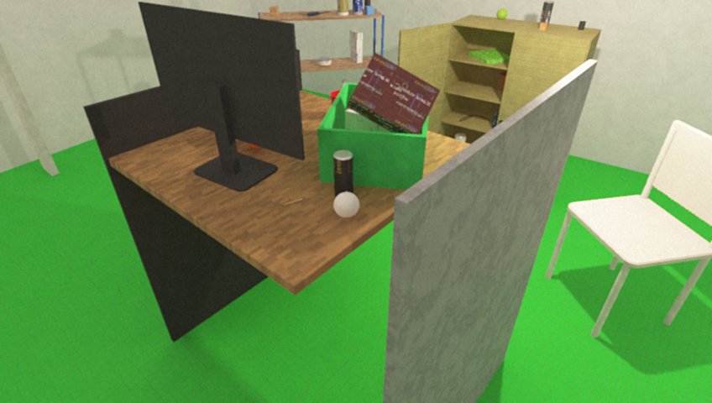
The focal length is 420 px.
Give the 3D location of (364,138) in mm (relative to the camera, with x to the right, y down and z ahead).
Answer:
(24, -171, 1159)

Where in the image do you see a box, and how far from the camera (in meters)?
(393, 96), 1.164 meters

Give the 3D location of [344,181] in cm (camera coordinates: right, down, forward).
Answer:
(-3.1, -5.3, 114.2)

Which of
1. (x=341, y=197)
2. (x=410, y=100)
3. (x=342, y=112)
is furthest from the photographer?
(x=342, y=112)

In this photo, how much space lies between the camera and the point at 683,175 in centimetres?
182.5

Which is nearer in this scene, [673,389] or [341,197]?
[341,197]

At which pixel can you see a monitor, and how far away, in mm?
(229, 85), 1138 mm

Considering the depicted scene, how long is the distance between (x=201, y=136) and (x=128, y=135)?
0.235 metres

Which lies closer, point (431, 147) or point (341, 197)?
point (341, 197)

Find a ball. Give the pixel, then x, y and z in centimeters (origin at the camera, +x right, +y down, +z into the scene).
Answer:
[346,204], at (-2.4, 0.7, 107.0)

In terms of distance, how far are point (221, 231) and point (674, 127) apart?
1.934 m

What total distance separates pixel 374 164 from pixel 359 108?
162mm

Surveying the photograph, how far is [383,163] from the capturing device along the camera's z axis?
1.190 meters

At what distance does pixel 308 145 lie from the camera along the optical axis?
1.463m

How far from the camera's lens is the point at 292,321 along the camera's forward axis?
199.4cm

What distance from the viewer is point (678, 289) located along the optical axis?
7.109 ft

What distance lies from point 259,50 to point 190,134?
64.7 cm

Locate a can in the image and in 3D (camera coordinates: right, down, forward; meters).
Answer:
[343,172], at (-0.032, -0.077, 1.125)

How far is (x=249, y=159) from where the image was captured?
4.466 ft

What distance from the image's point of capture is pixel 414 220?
60.0 cm

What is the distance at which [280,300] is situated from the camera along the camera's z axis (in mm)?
2103
